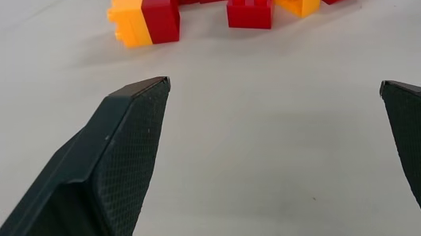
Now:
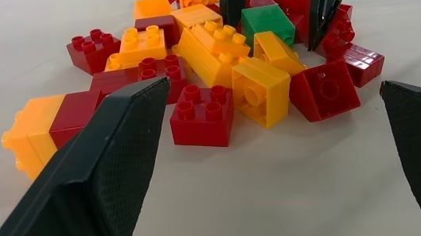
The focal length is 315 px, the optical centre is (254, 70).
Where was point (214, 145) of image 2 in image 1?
[260, 27]
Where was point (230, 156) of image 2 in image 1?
[273, 35]
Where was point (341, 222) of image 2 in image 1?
[358, 75]
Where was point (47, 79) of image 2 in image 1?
out of view
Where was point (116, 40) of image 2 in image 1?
out of view
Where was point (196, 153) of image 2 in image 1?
[246, 33]
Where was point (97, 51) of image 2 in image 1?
out of view
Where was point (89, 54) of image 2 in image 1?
out of view
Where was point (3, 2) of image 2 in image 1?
out of view
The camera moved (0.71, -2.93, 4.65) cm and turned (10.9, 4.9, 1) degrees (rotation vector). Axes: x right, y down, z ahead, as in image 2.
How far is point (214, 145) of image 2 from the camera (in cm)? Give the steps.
Match in image 1: (260, 27)
Lens distortion: small
Corrected for the turn = (260, 27) rotated by (-10.9, -4.9, -1) degrees = (233, 87)
Parallax in y = 87 - 145 = -58 px
Pixels from centre = 87 - 70 = 17 px
Depth = (focal length * move down - pixels from centre * move ahead) / parallax = (315 * (-2.93) - 17 * 4.65) / (-58) = (-922.95 - 79.05) / (-58) = -1002 / (-58) = 17.3 cm
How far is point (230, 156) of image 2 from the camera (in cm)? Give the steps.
Match in image 1: (273, 35)
Lens distortion: small
Corrected for the turn = (273, 35) rotated by (-10.9, -4.9, -1) degrees = (246, 95)
Parallax in y = 95 - 156 = -61 px
Pixels from centre = 95 - 70 = 25 px
Depth = (focal length * move down - pixels from centre * move ahead) / parallax = (315 * (-2.93) - 25 * 4.65) / (-61) = (-922.95 - 116.25) / (-61) = -1039.2 / (-61) = 17.0 cm
